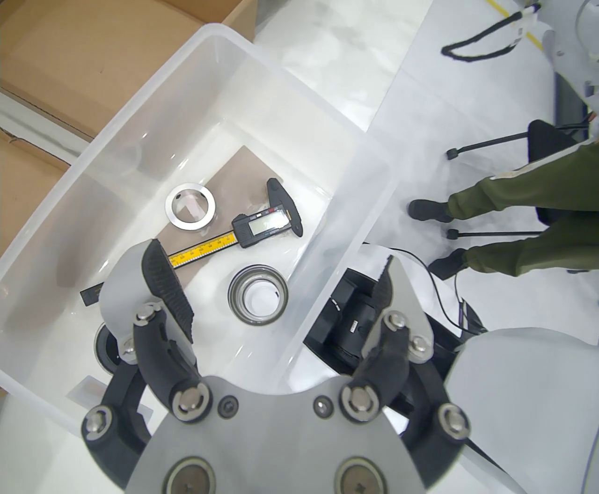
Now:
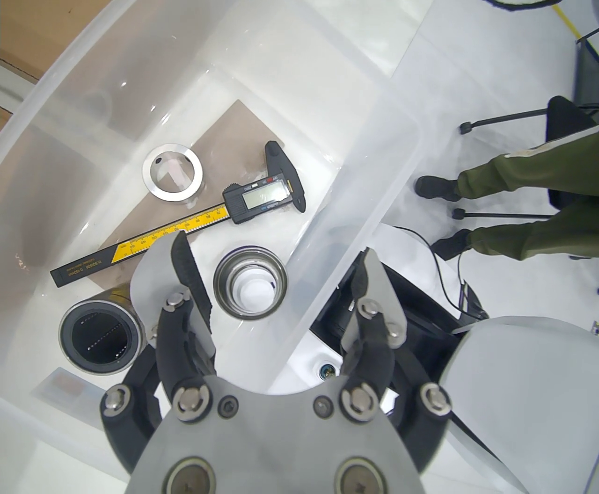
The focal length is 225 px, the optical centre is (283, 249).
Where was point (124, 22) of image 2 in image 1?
[159, 93]
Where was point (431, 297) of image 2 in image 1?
[431, 316]
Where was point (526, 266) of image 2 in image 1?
[523, 282]
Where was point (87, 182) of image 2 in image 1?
[119, 215]
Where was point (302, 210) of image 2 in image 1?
[300, 235]
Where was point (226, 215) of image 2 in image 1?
[235, 240]
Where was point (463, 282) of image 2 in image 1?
[461, 300]
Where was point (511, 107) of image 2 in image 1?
[494, 133]
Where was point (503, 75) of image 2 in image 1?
[485, 104]
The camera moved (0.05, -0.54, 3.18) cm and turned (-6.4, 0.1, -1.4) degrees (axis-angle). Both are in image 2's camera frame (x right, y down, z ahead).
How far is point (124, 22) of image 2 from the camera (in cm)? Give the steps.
Same point in image 1: (159, 93)
Lens distortion: too large to triangulate
Estimated depth ≈ 11.2 cm
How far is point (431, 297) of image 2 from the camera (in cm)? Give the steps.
Same point in image 1: (431, 316)
Lens distortion: small
Without the rotation = (431, 316) rotated by (6.4, -0.1, 1.4) degrees = (425, 293)
Shift in x = 425 - 431 = -6 px, too small to triangulate
Estimated depth ≈ 69.5 cm
